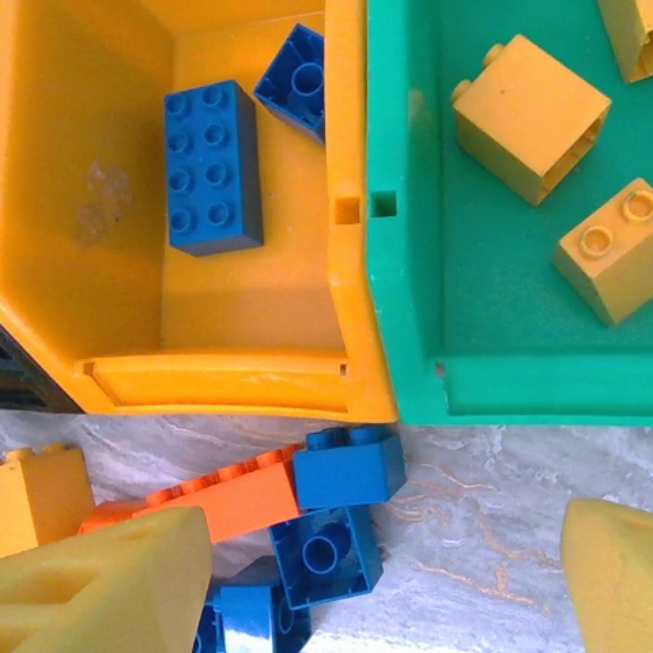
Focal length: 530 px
Starting from the centre of the picture, which direction leads toward the yellow-orange bin at (65, 272), right or left?
left
To tow the yellow-orange bin at (65, 272) toward the nearer side edge of the picture, do you pull it right?
no
